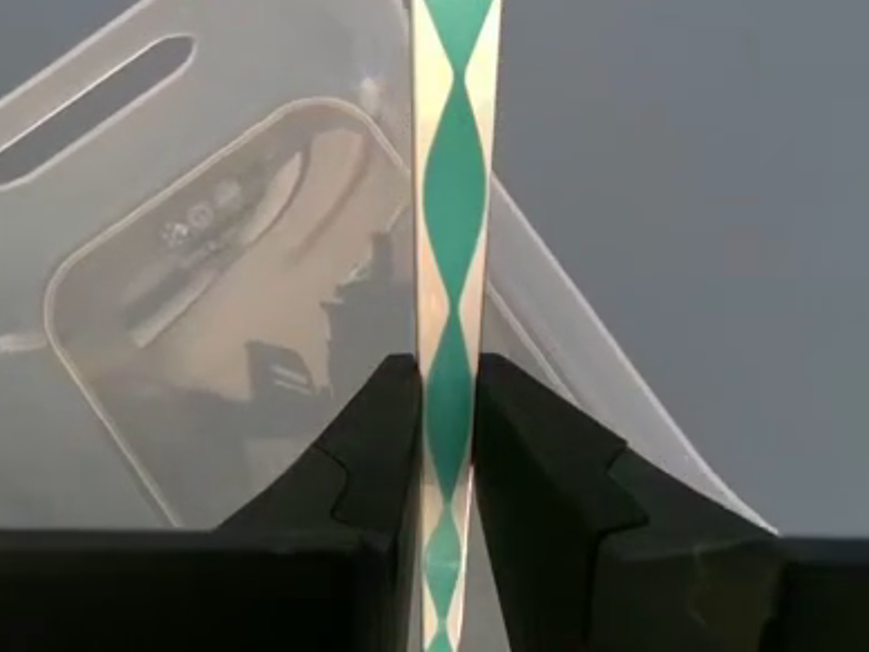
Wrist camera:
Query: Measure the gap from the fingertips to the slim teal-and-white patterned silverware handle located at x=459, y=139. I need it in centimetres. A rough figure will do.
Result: 4
